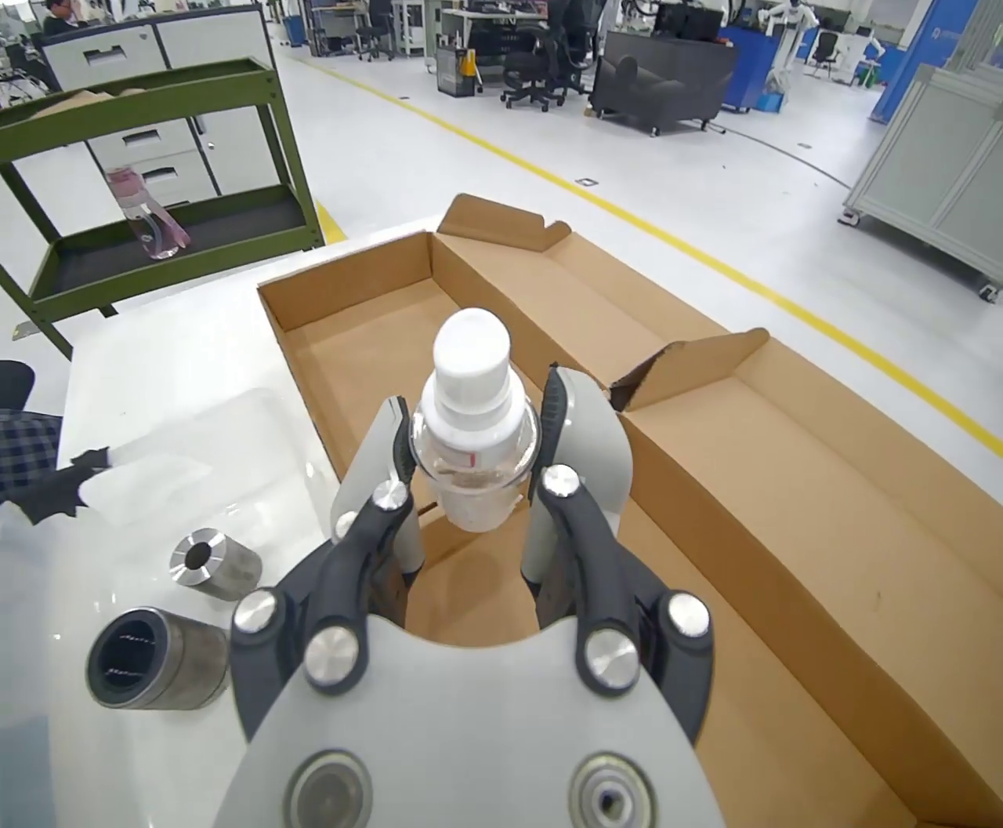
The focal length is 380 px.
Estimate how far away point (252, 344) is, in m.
0.436
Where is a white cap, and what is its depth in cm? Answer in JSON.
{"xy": [472, 354], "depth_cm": 8.0}
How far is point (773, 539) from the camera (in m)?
0.225
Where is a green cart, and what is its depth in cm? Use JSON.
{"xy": [178, 102], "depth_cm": 63.4}
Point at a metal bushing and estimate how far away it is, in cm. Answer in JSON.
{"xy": [211, 561], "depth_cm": 23.4}
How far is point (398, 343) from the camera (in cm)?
42.9
